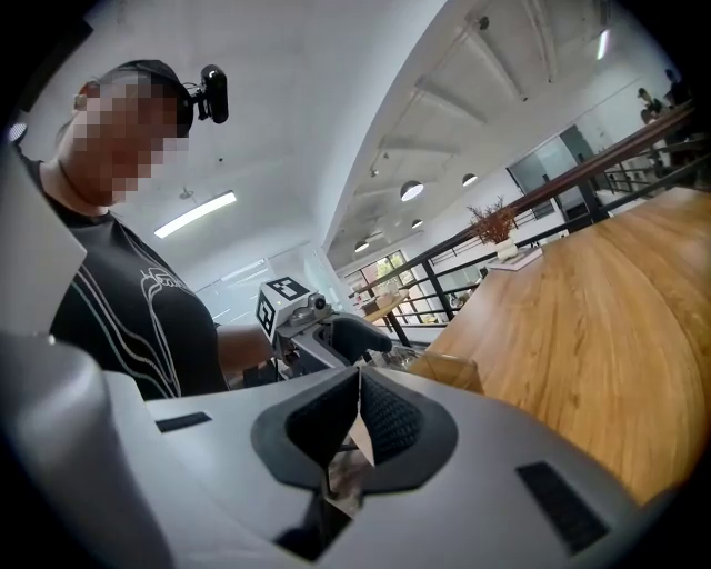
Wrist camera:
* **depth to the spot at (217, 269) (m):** 2.75
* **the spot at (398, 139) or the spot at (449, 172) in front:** spot at (398, 139)
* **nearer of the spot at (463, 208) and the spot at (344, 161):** spot at (344, 161)
